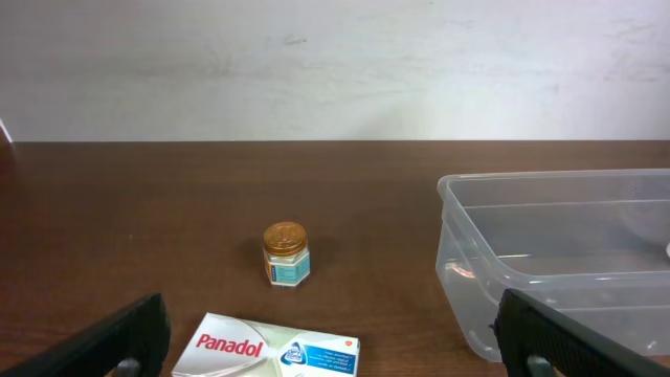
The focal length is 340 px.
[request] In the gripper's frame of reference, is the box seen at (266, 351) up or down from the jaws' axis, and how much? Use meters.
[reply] 0.133 meters down
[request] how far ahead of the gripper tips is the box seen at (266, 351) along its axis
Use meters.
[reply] Roughly 0.091 meters
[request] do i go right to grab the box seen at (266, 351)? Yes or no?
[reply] No
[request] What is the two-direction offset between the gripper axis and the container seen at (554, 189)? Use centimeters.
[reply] 21.1 centimeters right, 7.1 centimeters down
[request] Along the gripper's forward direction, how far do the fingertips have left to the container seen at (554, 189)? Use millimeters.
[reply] Roughly 223 millimeters
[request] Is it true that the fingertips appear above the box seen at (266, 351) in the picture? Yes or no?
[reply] Yes
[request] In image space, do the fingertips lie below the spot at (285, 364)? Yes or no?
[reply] No
